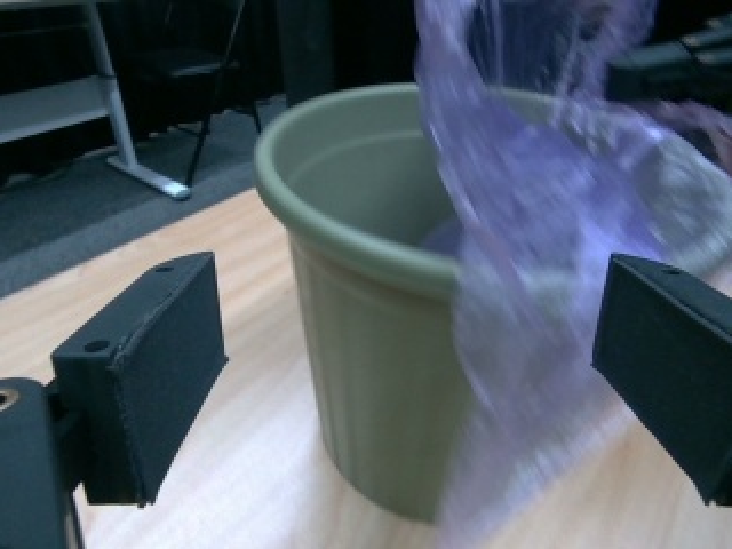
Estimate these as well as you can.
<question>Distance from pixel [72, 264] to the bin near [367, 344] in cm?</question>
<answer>161 cm</answer>
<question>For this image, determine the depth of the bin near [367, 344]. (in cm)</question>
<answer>21 cm</answer>
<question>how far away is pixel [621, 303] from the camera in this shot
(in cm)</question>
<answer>9 cm</answer>
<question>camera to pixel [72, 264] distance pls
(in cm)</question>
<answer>153 cm</answer>
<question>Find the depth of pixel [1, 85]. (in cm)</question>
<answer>170 cm</answer>
